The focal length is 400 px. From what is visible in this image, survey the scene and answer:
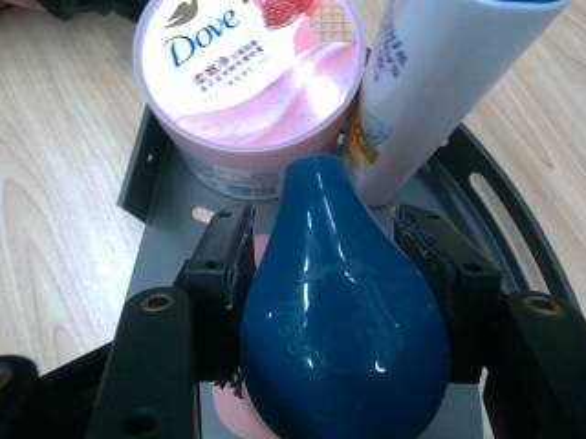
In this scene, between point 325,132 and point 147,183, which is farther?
point 147,183

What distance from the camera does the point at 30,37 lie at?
9.57 inches

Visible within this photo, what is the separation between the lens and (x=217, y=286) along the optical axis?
0.076 m

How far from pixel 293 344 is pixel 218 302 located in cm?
1.7

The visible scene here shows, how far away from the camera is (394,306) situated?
0.072 metres

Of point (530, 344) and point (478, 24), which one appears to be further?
point (478, 24)

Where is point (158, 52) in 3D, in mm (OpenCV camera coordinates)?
(-55, -69, 162)

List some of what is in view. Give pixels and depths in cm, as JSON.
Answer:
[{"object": "grey tray", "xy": [147, 247], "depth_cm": 21.2}, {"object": "white bottle", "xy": [436, 83], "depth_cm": 11.0}, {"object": "glossy blue teardrop-shaped bulb", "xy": [341, 321], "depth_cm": 7.0}, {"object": "pink Dove tub", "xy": [251, 83], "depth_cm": 15.9}]

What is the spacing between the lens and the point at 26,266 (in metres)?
0.209

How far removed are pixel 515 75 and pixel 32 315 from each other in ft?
1.014

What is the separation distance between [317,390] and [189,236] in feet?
0.528

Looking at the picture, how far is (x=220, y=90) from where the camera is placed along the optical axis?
0.518 feet

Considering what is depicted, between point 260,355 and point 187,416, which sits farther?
point 260,355

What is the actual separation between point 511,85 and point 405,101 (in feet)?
0.535

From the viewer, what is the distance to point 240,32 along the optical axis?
0.539 feet

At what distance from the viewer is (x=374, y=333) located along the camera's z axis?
69 millimetres

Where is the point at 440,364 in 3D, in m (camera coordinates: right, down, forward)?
(0.026, 0.026, 0.072)

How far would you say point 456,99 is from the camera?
11.6 centimetres
